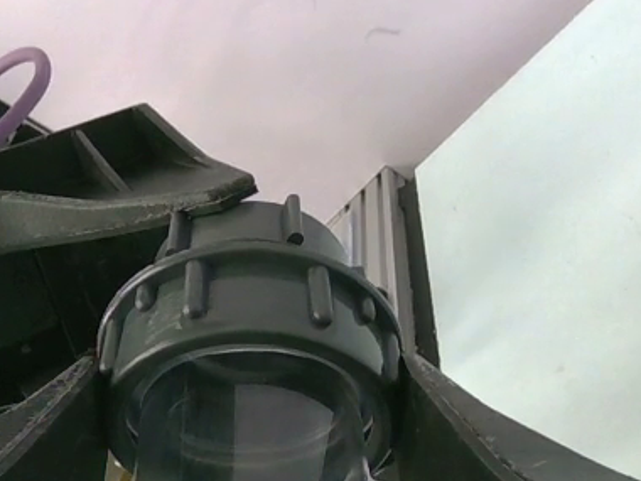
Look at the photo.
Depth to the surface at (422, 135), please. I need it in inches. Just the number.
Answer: 31.8
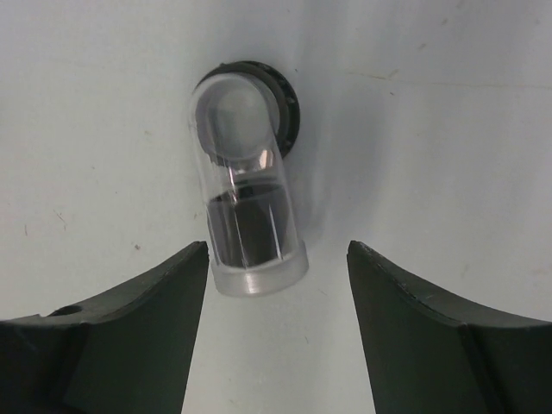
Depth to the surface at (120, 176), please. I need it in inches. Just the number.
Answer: 9.9
